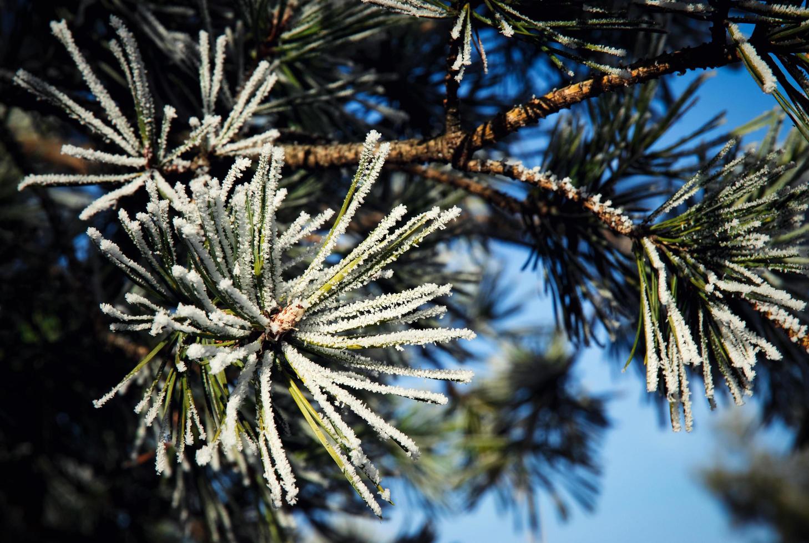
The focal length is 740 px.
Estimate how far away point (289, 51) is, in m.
0.25
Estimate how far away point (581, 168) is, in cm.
23.9
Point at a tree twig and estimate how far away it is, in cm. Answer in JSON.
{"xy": [510, 116], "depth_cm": 19.3}
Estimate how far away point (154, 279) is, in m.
0.17
